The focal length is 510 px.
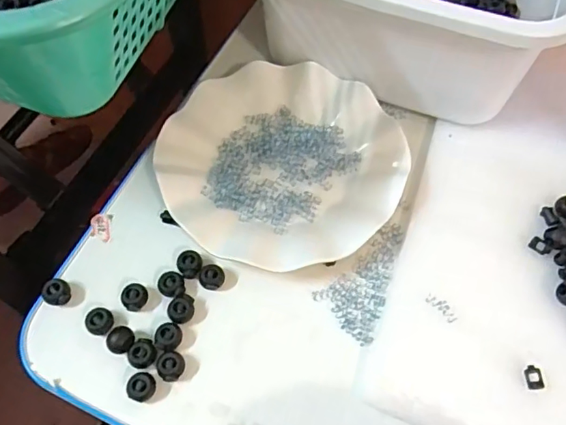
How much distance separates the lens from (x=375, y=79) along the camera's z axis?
0.417 meters

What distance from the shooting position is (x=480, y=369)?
33.4 cm

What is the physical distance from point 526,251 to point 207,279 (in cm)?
23.5

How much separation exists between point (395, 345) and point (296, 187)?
137 millimetres

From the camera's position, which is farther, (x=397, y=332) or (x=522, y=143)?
(x=522, y=143)

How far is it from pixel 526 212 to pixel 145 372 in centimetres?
30.3

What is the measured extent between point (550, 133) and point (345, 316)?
0.782 ft

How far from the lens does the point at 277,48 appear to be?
0.447 meters

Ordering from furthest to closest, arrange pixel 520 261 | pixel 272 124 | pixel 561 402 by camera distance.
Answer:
pixel 272 124 > pixel 520 261 > pixel 561 402

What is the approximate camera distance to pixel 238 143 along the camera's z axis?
0.415 metres

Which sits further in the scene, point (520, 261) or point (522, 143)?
point (522, 143)

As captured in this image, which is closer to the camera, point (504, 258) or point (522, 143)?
point (504, 258)

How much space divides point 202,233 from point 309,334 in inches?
4.08

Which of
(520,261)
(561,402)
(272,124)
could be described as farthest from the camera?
(272,124)

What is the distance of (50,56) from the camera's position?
0.871 ft

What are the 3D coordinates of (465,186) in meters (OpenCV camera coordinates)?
(0.145, -0.020, 0.404)

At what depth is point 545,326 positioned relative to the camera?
0.349m

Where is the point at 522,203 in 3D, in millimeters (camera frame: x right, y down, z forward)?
(188, -7, 398)

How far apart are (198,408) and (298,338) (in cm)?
7.9

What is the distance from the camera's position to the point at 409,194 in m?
0.408

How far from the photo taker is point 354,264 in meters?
0.375

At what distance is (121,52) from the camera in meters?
0.287

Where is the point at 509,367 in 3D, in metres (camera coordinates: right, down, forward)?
(0.149, 0.102, 0.335)
